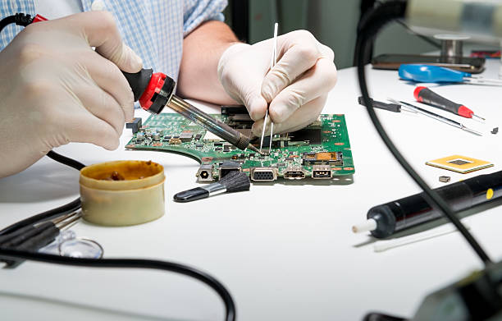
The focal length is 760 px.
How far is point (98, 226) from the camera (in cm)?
47.0
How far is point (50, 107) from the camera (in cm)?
50.6
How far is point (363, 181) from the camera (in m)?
0.53
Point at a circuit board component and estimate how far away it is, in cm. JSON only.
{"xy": [276, 162], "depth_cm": 54.8}
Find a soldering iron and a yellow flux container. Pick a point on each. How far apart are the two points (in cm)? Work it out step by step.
Soldering iron: pixel (162, 97), depth ~ 56.1 cm
Yellow flux container: pixel (122, 192), depth ~ 45.7 cm
Gap in the image plane ~ 6.7 cm
Depth gap = 56.1 - 45.7 = 10.4 cm
Distance = sqrt(gap in the image plane**2 + depth gap**2) = sqrt(6.7**2 + 10.4**2) = 12.4 cm
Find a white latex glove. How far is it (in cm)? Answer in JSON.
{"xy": [280, 82], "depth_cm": 60.8}
